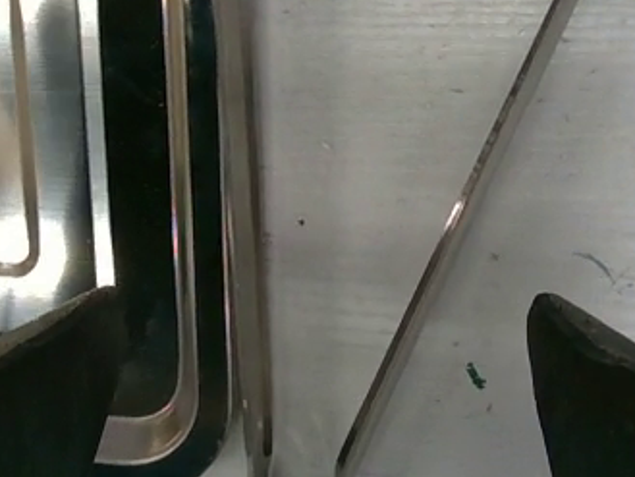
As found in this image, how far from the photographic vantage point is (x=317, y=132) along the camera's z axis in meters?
0.206

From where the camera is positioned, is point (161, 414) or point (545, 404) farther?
point (161, 414)

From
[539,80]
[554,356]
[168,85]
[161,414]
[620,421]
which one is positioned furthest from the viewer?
[161,414]

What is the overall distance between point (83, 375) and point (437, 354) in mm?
108

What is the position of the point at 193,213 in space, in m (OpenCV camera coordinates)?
(-0.035, -0.007, 0.217)

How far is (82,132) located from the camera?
22.2cm

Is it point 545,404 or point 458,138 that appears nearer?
point 545,404

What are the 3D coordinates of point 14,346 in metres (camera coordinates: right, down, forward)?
(-0.044, 0.016, 0.113)

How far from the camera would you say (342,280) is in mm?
214

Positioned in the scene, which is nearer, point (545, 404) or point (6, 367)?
point (6, 367)

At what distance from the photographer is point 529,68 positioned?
0.188 metres

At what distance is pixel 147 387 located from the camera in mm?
236

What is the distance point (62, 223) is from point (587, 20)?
15.9 centimetres

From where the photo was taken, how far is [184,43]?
0.679 feet

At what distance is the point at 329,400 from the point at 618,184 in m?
0.102

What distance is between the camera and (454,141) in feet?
0.647

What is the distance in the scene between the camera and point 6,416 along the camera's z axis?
105 mm

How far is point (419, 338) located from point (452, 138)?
5.7 cm

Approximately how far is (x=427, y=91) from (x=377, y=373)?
0.266ft

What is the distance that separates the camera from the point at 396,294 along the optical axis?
211 mm

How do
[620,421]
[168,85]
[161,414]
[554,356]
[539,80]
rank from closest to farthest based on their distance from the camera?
[620,421]
[554,356]
[539,80]
[168,85]
[161,414]

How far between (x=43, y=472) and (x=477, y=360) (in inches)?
4.97

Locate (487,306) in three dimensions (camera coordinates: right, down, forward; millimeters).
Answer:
(47, 18, 205)
